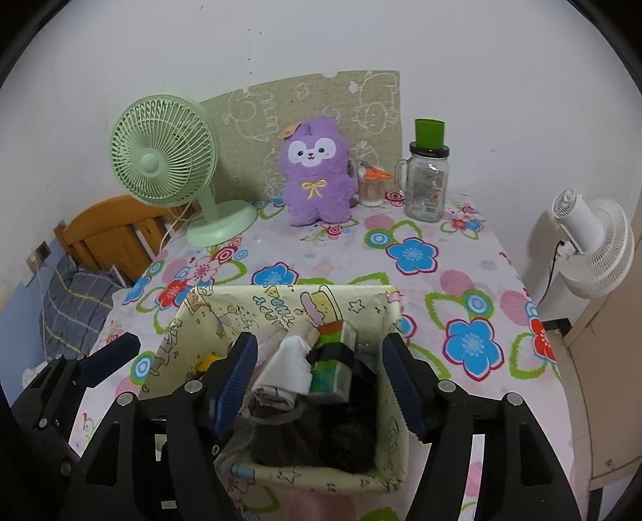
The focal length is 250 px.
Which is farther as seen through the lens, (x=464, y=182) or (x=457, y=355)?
(x=464, y=182)

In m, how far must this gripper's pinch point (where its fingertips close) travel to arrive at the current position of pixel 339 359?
0.063

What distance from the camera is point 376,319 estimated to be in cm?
21.4

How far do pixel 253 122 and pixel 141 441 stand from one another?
56.9 cm

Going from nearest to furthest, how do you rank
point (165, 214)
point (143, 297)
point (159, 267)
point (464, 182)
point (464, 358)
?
point (464, 358) → point (143, 297) → point (159, 267) → point (464, 182) → point (165, 214)

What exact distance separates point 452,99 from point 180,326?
60.3 cm

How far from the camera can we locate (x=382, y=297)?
0.645 feet

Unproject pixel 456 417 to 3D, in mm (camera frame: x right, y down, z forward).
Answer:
(41, 43, 57)

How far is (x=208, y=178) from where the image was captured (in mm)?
371

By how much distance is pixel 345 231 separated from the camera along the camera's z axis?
17.00 inches

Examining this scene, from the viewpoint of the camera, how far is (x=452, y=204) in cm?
46.4

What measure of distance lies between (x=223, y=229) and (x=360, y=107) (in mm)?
379

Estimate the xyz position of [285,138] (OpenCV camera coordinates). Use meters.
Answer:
(-0.066, -0.273, 0.437)

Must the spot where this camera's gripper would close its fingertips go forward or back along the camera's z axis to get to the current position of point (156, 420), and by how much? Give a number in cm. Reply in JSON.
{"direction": "back", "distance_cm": 7.1}

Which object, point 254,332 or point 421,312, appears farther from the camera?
point 421,312

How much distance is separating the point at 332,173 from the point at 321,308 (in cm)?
29.4

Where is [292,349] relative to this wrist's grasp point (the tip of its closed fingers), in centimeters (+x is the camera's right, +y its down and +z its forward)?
(-2.1, 1.9, 4.8)

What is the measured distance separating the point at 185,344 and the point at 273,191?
461 mm

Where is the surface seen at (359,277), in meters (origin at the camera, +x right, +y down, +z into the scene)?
(0.056, 0.004, 0.345)

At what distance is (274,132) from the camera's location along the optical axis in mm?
472

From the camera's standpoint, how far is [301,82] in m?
0.390

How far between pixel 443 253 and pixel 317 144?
0.970 feet

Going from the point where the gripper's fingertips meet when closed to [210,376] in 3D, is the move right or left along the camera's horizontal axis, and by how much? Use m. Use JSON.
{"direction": "left", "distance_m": 0.042}

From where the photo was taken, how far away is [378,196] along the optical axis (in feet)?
1.552

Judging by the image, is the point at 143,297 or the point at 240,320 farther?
the point at 143,297

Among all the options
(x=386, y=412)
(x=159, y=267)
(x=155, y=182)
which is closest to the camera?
(x=386, y=412)

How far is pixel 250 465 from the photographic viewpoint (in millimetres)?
111
